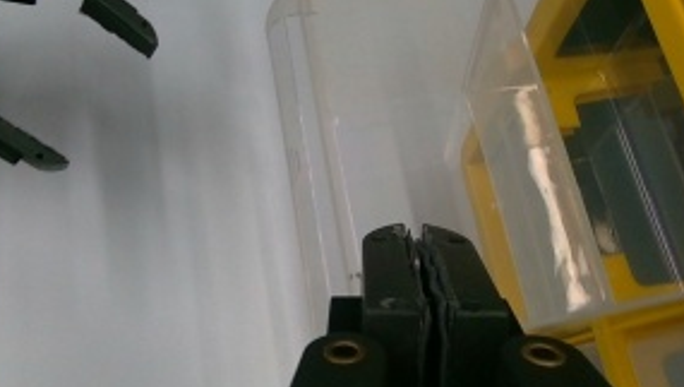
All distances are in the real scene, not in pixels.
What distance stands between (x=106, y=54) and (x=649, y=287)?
389 millimetres

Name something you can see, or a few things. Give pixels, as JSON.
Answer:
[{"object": "clear drawer", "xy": [332, 109]}]

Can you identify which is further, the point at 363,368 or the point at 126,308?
the point at 126,308

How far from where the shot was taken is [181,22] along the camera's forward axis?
416mm

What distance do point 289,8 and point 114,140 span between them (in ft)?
0.831

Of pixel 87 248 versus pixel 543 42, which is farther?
pixel 87 248

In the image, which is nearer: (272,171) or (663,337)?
(663,337)

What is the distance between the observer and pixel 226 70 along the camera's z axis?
40.0 cm

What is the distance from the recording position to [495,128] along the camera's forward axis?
213 mm

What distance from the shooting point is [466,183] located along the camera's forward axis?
0.348m

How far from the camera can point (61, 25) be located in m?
0.414

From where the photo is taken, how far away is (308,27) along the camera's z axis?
0.173m

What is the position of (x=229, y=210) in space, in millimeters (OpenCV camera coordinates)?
(-76, 12, 358)

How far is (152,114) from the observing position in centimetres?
38.6

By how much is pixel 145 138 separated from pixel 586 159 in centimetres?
29.0

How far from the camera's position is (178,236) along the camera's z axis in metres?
0.351

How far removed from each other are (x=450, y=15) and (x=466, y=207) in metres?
0.191

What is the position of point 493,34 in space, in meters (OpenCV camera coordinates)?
(0.054, -0.057, 0.189)
